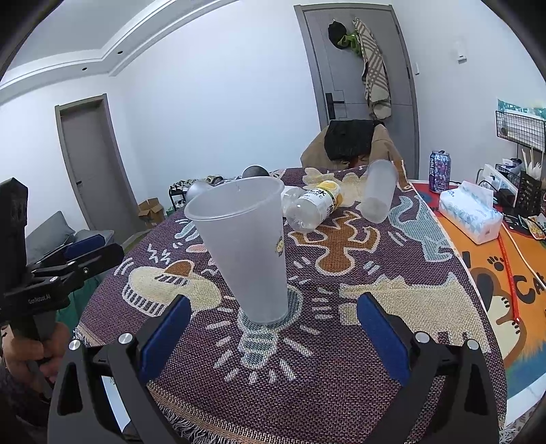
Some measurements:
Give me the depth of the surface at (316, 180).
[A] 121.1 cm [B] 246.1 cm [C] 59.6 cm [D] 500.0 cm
C
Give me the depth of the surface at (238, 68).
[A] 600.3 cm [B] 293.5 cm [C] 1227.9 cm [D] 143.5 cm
D
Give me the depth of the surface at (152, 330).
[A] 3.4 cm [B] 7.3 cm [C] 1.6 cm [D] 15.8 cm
B
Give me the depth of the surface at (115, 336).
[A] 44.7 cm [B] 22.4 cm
B
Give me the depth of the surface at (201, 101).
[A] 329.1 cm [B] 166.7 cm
B
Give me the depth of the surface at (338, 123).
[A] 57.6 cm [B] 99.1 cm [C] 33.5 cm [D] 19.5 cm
B
